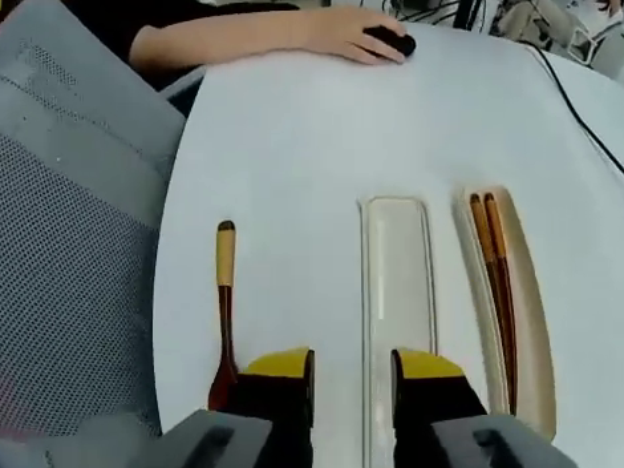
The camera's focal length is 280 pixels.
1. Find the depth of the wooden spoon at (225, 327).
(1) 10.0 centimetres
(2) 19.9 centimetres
2
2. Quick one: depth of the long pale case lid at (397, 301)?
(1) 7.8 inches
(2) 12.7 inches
1
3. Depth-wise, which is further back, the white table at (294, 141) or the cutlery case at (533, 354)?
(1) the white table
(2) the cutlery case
1
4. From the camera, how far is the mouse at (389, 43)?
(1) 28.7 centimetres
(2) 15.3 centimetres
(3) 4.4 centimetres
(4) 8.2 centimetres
1
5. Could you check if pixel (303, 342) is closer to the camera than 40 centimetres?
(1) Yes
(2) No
1
